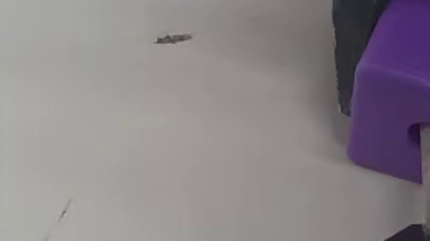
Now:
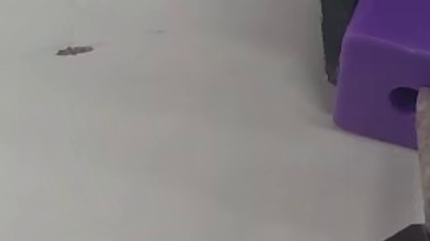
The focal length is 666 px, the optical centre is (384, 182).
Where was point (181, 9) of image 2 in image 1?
[193, 28]
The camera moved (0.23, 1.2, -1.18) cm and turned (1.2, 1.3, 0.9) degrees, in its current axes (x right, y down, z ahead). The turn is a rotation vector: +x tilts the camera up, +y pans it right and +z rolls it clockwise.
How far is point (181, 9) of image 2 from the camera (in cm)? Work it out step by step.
Same point in image 1: (193, 28)
Lens distortion: small
With the camera's turn undone = (193, 28) rotated by (-1.2, -1.3, -0.9) degrees = (175, 45)
Parallax in y = 45 − 9 = 36 px
Pixels from centre = 45 − 182 = -137 px
Depth = (focal length × move down − pixels from centre × move ahead) ÷ parallax = (666 × 1.2 − (-137) × (-1.18)) ÷ 36 = (799.2 − 161.66) ÷ 36 = 637.54 ÷ 36 = 17.7 cm
